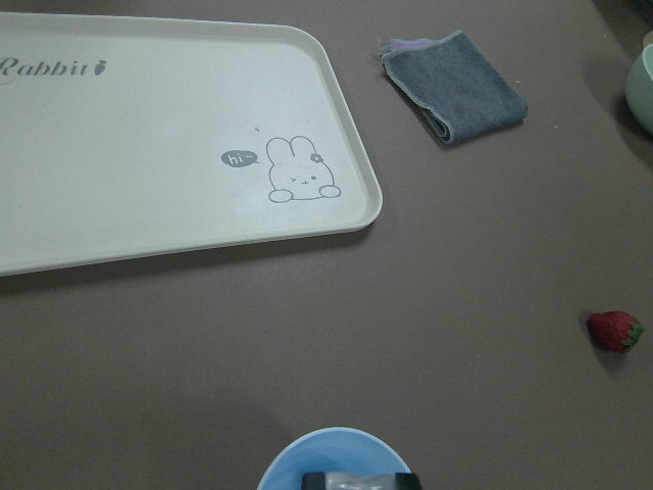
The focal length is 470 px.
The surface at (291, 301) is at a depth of 32.5cm.
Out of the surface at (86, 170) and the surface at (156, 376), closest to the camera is the surface at (156, 376).
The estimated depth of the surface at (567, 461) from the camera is 32.6cm.
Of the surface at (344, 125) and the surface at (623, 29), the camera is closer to the surface at (344, 125).
